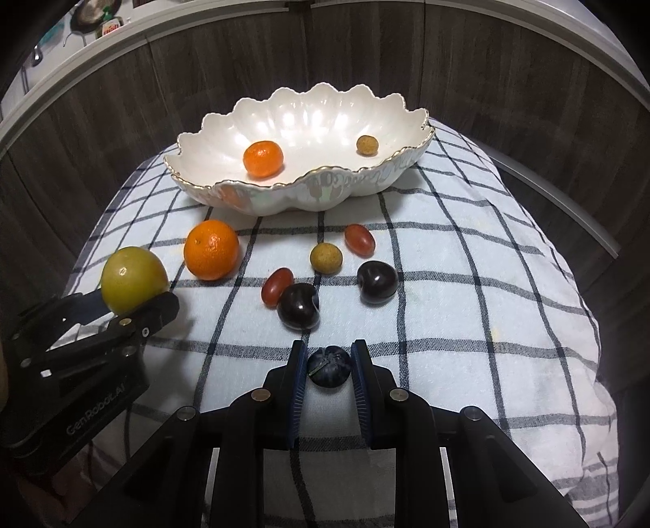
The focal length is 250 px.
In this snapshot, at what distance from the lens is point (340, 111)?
30.4 centimetres

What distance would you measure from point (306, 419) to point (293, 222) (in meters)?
0.16

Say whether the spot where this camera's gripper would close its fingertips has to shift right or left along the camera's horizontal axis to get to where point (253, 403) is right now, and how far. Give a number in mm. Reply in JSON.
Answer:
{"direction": "left", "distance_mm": 25}

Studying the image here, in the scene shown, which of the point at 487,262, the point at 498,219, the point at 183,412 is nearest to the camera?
the point at 183,412

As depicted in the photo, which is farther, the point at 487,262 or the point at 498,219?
the point at 498,219

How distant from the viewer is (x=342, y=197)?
7.08 inches

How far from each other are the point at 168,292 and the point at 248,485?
12.8cm

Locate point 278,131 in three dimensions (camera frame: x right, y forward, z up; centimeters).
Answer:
(-7.3, 31.3, 21.6)

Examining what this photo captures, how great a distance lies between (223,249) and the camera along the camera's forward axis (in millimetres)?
168

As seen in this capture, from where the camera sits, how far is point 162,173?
30.6 centimetres

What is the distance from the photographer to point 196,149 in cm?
24.2

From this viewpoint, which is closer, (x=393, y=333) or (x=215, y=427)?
(x=215, y=427)

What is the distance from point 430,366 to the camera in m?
0.14

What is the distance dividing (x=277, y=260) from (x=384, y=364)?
112mm

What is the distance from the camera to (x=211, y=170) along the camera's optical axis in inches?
9.93

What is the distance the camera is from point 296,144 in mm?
300

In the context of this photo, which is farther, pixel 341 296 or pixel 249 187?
pixel 341 296

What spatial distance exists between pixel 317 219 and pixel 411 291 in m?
0.10

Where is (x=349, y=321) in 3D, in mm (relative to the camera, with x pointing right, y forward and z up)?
(14, 159, -27)

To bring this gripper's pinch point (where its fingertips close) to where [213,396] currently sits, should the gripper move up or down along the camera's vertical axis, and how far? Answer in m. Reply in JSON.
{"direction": "down", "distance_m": 0.036}

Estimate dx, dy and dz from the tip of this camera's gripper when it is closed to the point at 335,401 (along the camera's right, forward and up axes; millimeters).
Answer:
(3, 1, -32)

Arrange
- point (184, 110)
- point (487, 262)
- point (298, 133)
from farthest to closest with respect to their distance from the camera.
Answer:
point (184, 110)
point (298, 133)
point (487, 262)

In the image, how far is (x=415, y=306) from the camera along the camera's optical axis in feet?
0.53

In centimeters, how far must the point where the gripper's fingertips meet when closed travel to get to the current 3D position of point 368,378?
4.6

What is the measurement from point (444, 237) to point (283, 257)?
135 mm

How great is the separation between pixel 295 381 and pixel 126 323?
8.5 cm

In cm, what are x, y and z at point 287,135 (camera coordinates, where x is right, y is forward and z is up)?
(-5.9, 31.3, 20.8)
